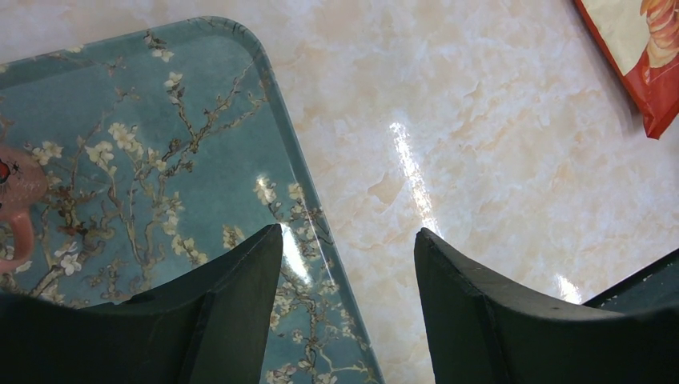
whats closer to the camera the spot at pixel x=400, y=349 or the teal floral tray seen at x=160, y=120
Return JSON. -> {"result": "teal floral tray seen at x=160, y=120"}
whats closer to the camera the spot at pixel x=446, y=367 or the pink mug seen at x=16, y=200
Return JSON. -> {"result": "spot at pixel x=446, y=367"}
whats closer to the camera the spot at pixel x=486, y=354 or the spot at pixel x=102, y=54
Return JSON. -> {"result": "spot at pixel x=486, y=354"}
